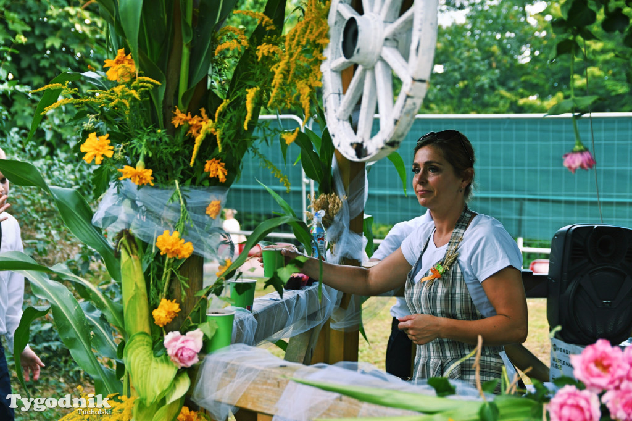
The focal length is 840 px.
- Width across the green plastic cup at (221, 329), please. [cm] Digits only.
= 8
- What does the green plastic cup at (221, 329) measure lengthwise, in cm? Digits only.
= 12
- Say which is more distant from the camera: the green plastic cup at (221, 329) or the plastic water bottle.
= plastic water bottle
